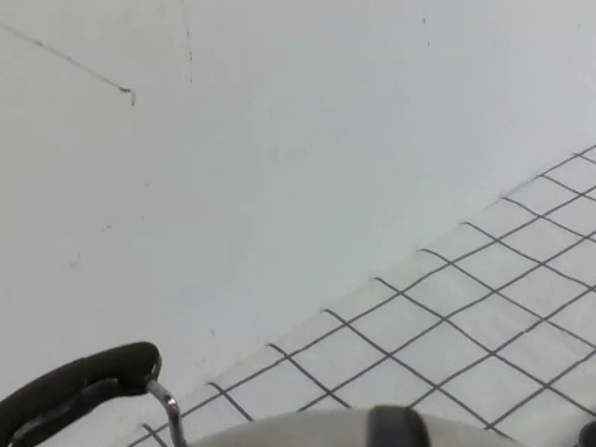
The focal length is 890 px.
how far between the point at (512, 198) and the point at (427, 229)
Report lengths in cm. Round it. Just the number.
10
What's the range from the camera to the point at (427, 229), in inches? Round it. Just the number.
24
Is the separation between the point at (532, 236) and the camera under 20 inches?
no
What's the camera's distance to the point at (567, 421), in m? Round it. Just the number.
0.48
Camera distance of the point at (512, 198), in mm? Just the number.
679
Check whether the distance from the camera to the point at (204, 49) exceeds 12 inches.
yes
